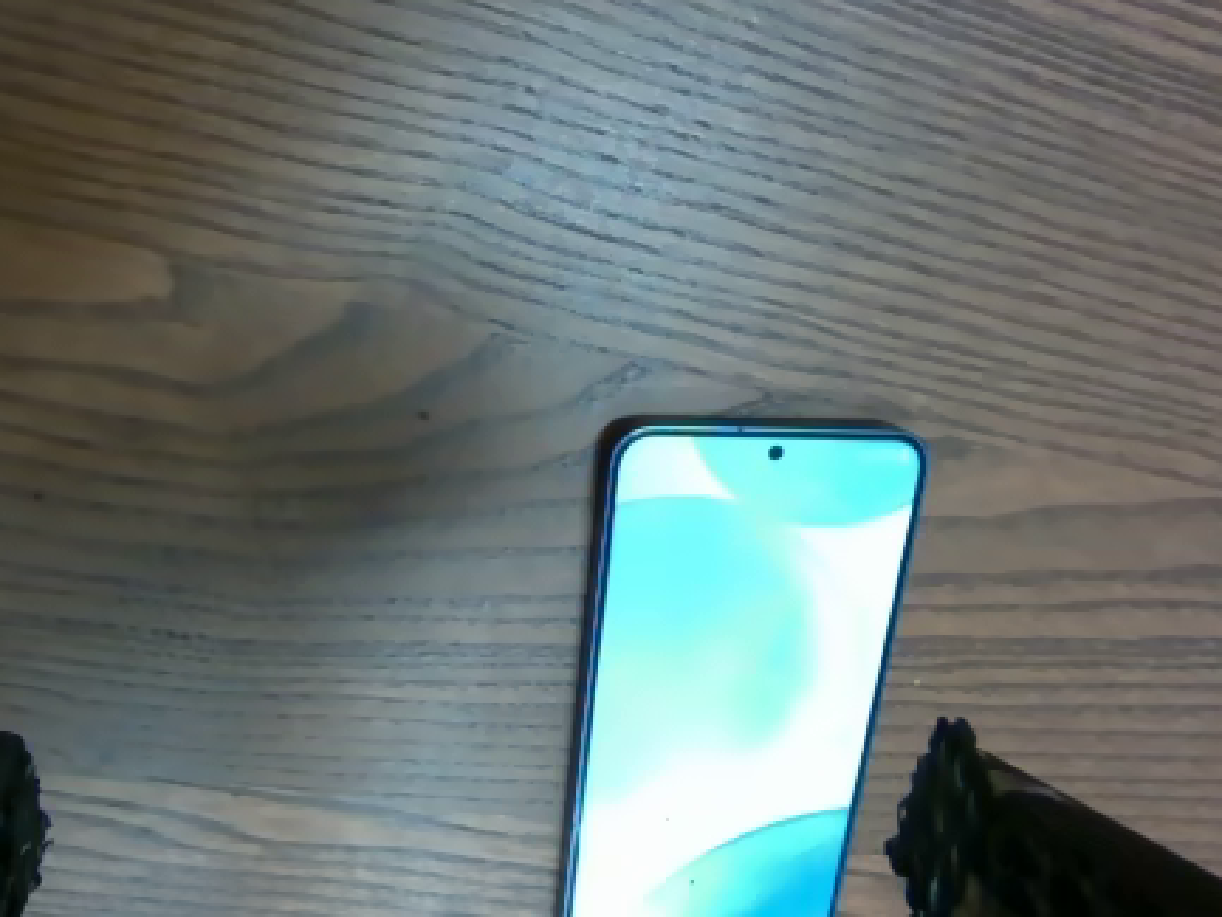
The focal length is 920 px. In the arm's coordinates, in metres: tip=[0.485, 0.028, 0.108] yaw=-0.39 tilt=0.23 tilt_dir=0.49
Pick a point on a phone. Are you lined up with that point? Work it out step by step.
Phone: at (757, 512)
Where the gripper would land: (408, 476)
Offset right in the image ~ 0.078 m
Offset up in the image ~ -0.008 m
Image right, in the arm's axes = (cos(yaw), sin(yaw)) = (cos(-0.39), sin(-0.39)) = (0.925, -0.380)
Image up, in the arm's axes = (-sin(yaw), cos(yaw)) = (0.380, 0.925)
Move = offset right * image right + offset up * image up = 0.078 * (0.925, -0.380) + (-0.008) * (0.380, 0.925) = (0.069, -0.037) m
Target = tip + move = (0.485, 0.028) + (0.069, -0.037) = (0.554, -0.009) m
Distance to move = sqrt(0.069**2 + (-0.037)**2) = 0.078 m
Lined up (within 0.02 m)? 0.078 >= 0.02, so no
